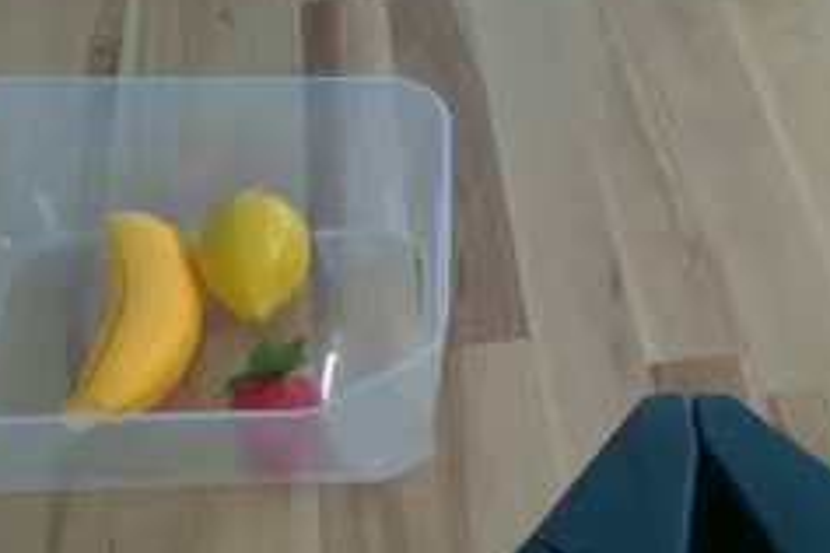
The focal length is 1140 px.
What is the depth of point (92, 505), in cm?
40.5
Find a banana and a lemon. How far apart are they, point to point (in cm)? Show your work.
Banana: at (141, 320), depth ≈ 42.4 cm
Lemon: at (260, 253), depth ≈ 44.1 cm
Gap across the image ≈ 4.7 cm
Depth gap = 44.1 − 42.4 = 1.7 cm
Straight-line distance = √(gap across the image² + depth gap²) = √(4.7² + 1.7²) = 5.0 cm
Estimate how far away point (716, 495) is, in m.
0.09
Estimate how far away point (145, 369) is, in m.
0.42
